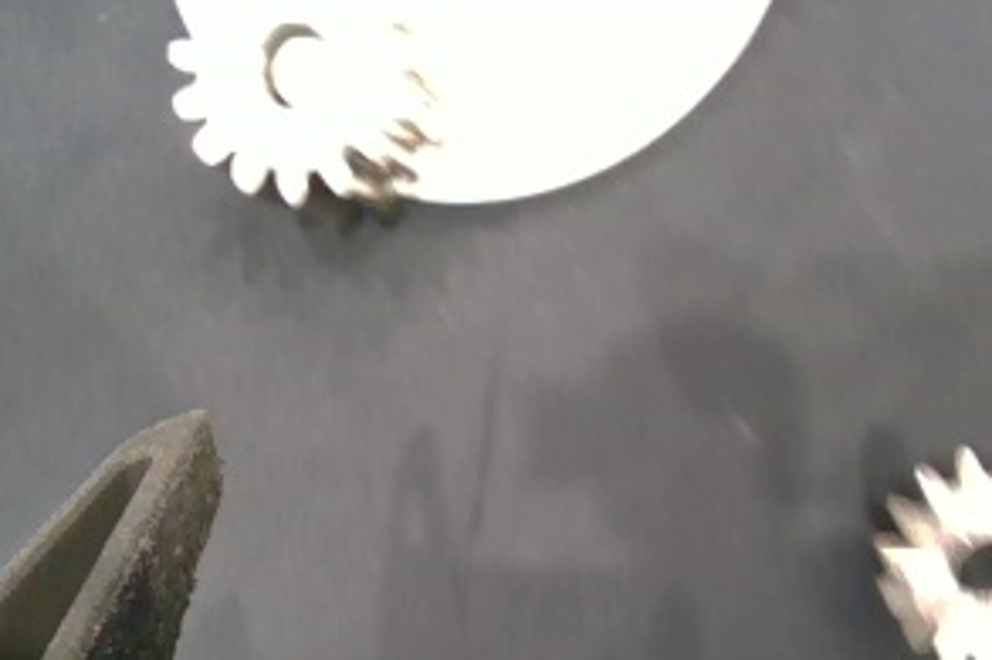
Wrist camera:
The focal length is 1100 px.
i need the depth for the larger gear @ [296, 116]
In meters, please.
0.238 m.
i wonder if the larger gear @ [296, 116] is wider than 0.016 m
yes
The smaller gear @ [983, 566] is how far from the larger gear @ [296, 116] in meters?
That's roughly 0.170 m.
